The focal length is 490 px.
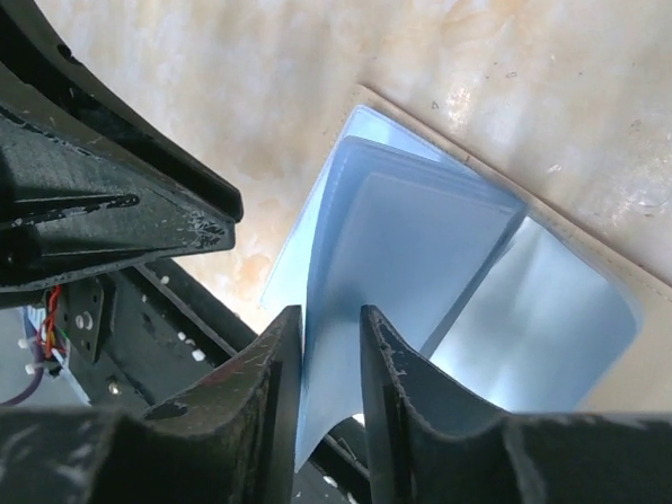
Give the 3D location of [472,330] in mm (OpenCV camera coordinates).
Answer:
(49, 28, 173)

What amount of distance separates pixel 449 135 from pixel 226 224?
0.280 ft

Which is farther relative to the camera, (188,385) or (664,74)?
(664,74)

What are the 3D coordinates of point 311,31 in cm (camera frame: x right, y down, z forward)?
(-1.0, -9.5, 20.9)

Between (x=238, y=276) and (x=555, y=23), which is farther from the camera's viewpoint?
(x=238, y=276)

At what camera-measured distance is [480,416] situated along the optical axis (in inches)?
2.80

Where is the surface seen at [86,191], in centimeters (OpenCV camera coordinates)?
(-8.2, -2.0, 16.0)

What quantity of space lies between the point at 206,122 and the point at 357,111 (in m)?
0.10

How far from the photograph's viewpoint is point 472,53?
0.539 ft

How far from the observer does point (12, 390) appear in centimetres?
50.1

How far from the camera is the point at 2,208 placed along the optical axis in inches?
6.15

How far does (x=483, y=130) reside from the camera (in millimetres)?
165

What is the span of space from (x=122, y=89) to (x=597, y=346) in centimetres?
30.6

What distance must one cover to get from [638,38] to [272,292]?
177 mm

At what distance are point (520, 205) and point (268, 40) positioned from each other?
141 millimetres

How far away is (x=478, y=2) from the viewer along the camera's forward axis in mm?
161

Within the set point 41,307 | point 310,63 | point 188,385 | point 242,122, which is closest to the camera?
point 188,385

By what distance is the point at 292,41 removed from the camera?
0.711ft

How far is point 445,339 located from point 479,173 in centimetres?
6.2

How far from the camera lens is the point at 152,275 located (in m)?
0.33

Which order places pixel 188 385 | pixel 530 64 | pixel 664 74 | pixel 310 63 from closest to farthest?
pixel 188 385
pixel 664 74
pixel 530 64
pixel 310 63

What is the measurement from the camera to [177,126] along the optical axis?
0.28 m
